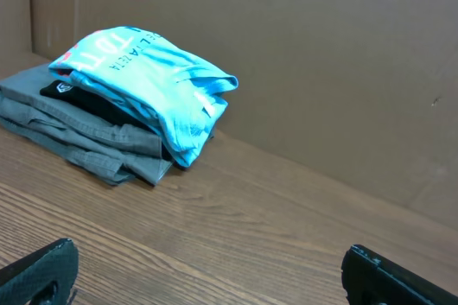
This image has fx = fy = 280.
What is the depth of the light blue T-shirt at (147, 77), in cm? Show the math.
Actual span ≈ 22.7 cm
Opposite edges: (88, 36), (213, 124)
Apparent span = √((213 - 88)² + (124 - 36)²) = 153 px
Distance from the camera = focal length × actual span / apparent span = 280 × 22.7 / 153 = 41.5 cm
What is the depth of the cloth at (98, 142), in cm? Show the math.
Actual span ≈ 24.8 cm
Opposite edges: (1, 80), (158, 181)
Apparent span = √((158 - 1)² + (181 - 80)²) = 187 px
Distance from the camera = focal length × actual span / apparent span = 280 × 24.8 / 187 = 37.1 cm
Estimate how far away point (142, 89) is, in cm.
36.8
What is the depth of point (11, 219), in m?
0.270
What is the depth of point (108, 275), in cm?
25.7
